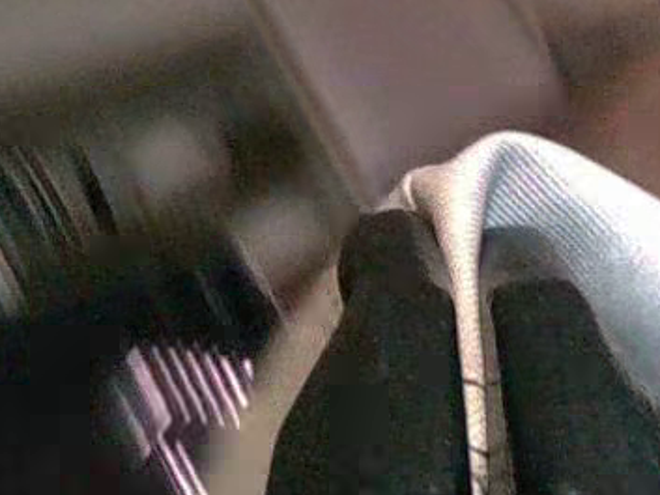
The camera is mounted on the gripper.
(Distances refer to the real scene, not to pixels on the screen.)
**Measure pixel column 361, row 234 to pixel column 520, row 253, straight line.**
1.7 centimetres

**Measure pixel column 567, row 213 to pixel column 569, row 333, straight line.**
2.2 centimetres

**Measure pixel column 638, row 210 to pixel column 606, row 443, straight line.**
3.6 centimetres

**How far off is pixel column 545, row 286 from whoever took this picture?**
7.4 centimetres

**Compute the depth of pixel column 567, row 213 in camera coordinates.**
8.7 centimetres

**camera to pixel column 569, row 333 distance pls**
6.9 centimetres

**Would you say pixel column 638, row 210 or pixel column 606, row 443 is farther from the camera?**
pixel column 638, row 210

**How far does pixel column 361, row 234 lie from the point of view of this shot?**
8.3 centimetres

